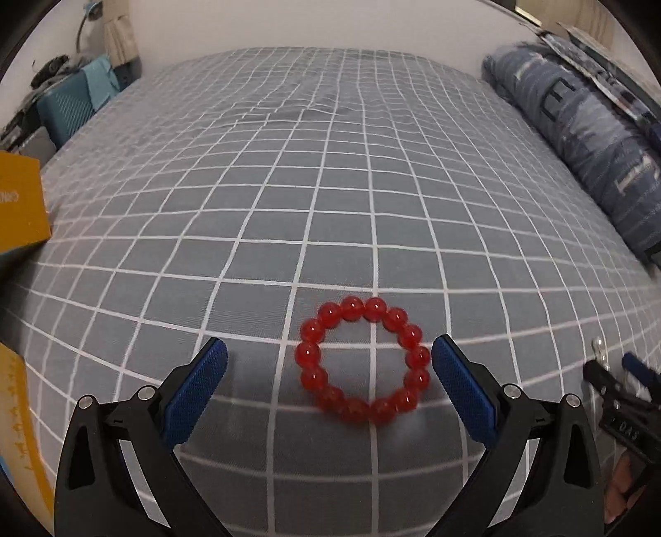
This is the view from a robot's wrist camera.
Is the spot at <378, 218> or the spot at <400, 139> the nearer one?
[A] the spot at <378, 218>
[B] the spot at <400, 139>
Answer:
A
Camera-to-spot at <481, 82> range?
[A] 109.9 cm
[B] 60.5 cm
[C] 33.3 cm
Answer:
B
Depth check: is the spot at <261, 127> in front of the spot at <222, 228> from the camera's point of view?
[A] No
[B] Yes
Answer:
A
i need the depth for the spot at <300, 381>
[A] 11.9 cm
[B] 3.1 cm
[C] 23.4 cm
[D] 6.1 cm
Answer:
A
What's the distance to the spot at <283, 201> from the camera position?
[A] 20.8 cm
[B] 6.7 cm
[C] 11.8 cm
Answer:
A
